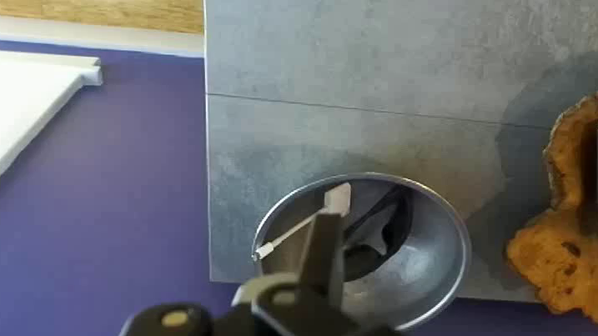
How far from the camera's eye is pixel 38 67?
3.866 feet

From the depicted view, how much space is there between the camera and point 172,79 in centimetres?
116.8

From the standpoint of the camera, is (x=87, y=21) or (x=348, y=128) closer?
(x=348, y=128)

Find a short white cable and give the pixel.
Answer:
(338, 198)

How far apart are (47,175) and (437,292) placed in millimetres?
593

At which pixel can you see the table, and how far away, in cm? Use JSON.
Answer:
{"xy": [370, 7], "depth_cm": 49.7}

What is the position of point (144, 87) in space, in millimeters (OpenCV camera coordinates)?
(-269, -144, 1143)

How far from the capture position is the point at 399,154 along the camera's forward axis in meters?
0.571

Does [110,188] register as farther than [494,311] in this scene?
Yes

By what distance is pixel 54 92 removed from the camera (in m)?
1.091

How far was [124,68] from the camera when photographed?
47.32 inches

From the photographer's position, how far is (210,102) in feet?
1.831

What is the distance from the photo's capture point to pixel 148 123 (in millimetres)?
1030

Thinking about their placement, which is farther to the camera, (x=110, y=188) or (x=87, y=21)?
(x=87, y=21)

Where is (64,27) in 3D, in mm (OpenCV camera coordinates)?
(-480, -293, 1366)

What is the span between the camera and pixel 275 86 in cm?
54.3

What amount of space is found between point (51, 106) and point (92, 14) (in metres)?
0.383

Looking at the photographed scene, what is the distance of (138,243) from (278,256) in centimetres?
26.4

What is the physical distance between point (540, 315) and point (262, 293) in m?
0.659
